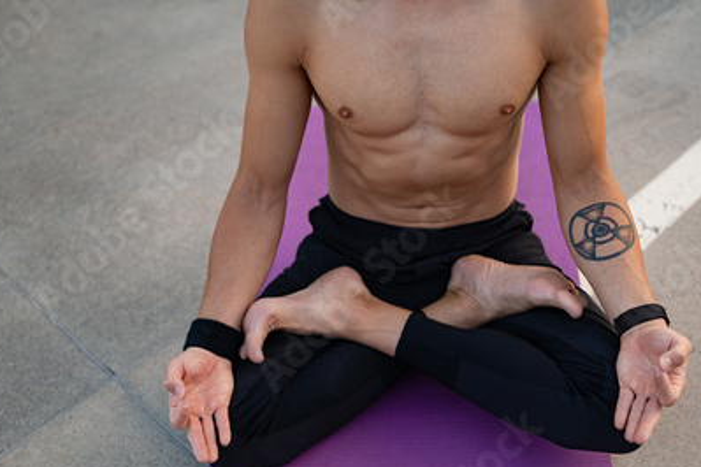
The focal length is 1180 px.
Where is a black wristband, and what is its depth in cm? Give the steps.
Position in the image: (215, 337)
Endpoints: (190, 330), (239, 344)
Size in pixels = √((239 - 190)² + (344 - 330)²) = 51 px
True size ≈ 7.3 cm
Depth = focal length × true size / size in pixels = 1180 × 7.3 / 51 = 168.9 cm
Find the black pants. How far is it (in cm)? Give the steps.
Position in the image: (469, 362)
Endpoints: (234, 362), (617, 337)
Size in pixels = √((617 - 234)² + (362 - 337)²) = 384 px
True size ≈ 55.3 cm
Depth = focal length × true size / size in pixels = 1180 × 55.3 / 384 = 169.9 cm
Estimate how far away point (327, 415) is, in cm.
172.8
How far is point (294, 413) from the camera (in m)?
1.69
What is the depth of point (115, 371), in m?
1.94
